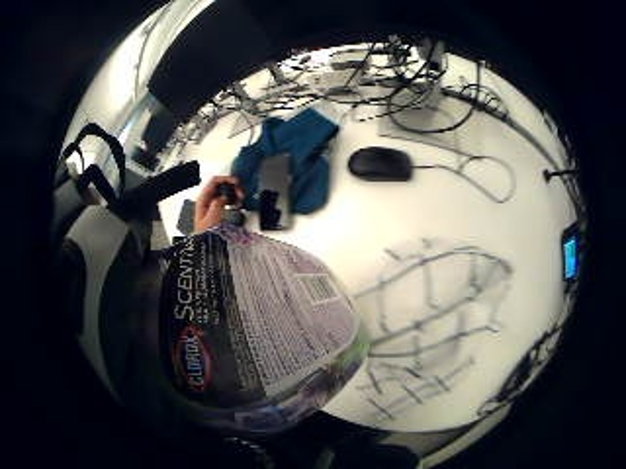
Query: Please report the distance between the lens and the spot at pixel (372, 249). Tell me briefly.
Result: In this image, the depth of the spot at pixel (372, 249) is roughly 8 inches.
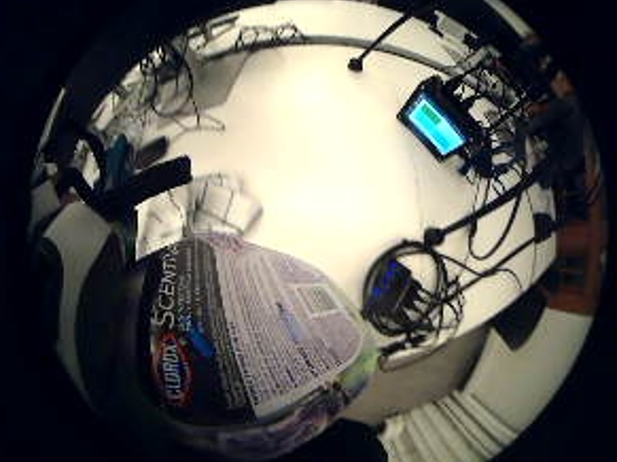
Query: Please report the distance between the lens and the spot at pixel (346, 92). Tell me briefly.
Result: In this image, the depth of the spot at pixel (346, 92) is roughly 10 inches.
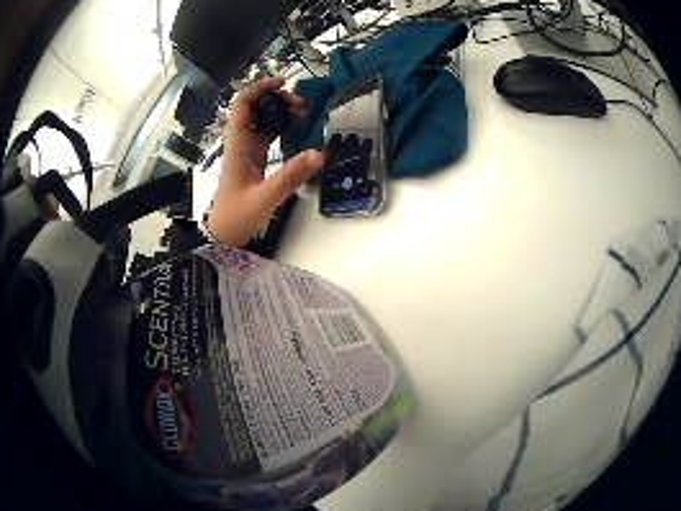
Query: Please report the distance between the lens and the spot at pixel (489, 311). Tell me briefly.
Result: In this image, the depth of the spot at pixel (489, 311) is roughly 4 inches.
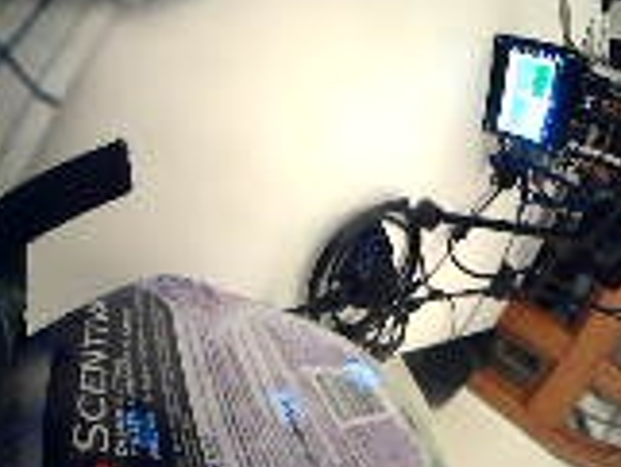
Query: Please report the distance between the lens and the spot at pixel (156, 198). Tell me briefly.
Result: In this image, the depth of the spot at pixel (156, 198) is roughly 6 inches.
